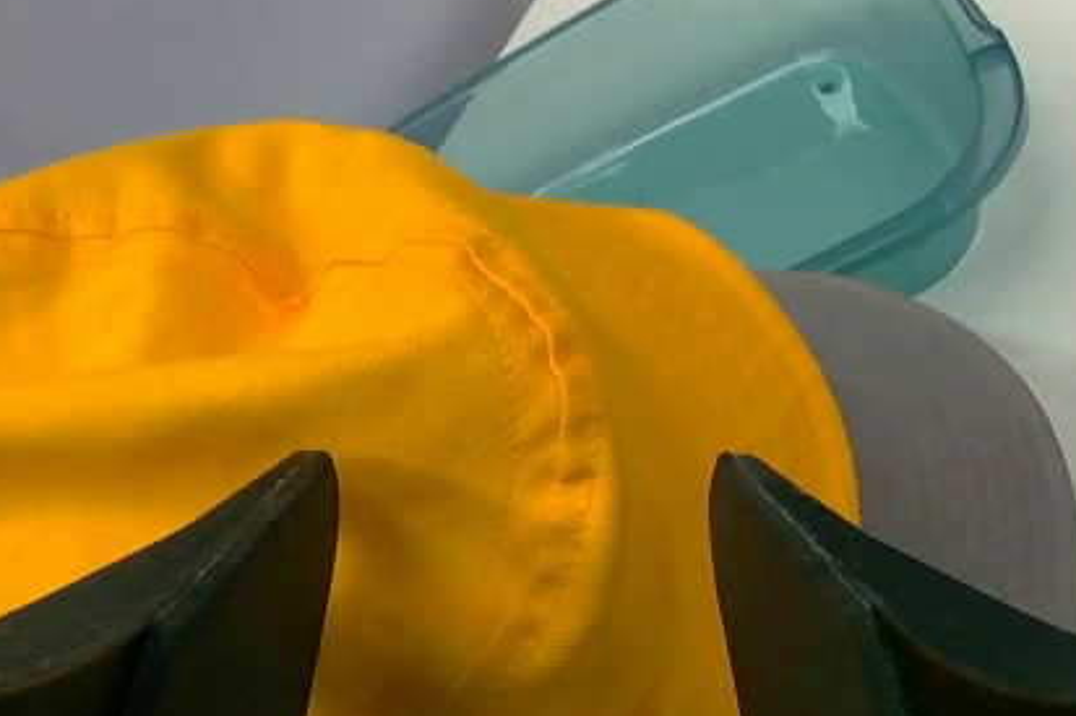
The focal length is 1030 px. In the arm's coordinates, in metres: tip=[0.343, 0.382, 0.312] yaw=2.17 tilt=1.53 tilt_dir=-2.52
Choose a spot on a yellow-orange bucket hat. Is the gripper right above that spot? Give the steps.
Yellow-orange bucket hat: at (115, 274)
Spot straight below the gripper: (510, 465)
Gap right in the picture ≈ -0.066 m
Gap up in the picture ≈ 0.045 m
Picture right, in the arm's axes = (cos(yaw), sin(yaw)) = (cos(2.17), sin(2.17)) = (-0.564, 0.826)
Picture up, in the arm's axes = (-sin(yaw), cos(yaw)) = (-0.826, -0.564)
Move = gap right · picture right + gap up · picture up = -0.066 · (-0.564, 0.826) + 0.045 · (-0.826, -0.564) = (0.000, -0.080) m
Goal = tip + move = (0.343, 0.382) + (0.000, -0.080) = (0.343, 0.302) m
Length of the move = √(0.000² + (-0.080)²) = 0.080 m
Lined up (within 0.02 m)? 0.080 ≥ 0.02, so no
